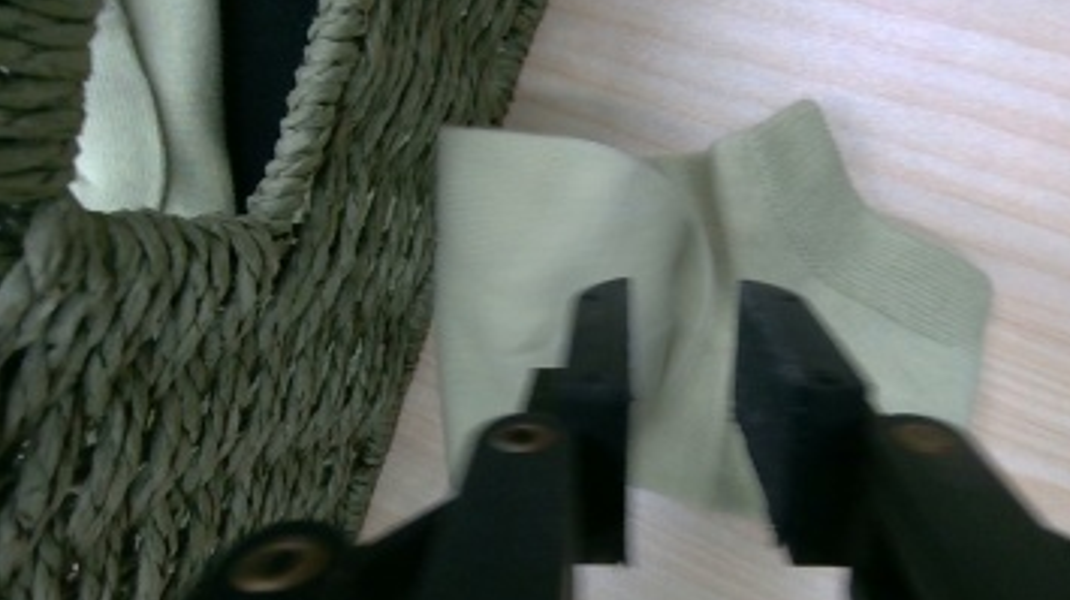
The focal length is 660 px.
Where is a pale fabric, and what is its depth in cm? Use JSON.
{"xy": [568, 215], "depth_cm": 11.9}
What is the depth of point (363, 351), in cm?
13.6
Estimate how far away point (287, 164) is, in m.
0.094
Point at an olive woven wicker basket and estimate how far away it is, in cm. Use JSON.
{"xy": [206, 339], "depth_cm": 9.1}
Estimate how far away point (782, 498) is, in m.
0.080
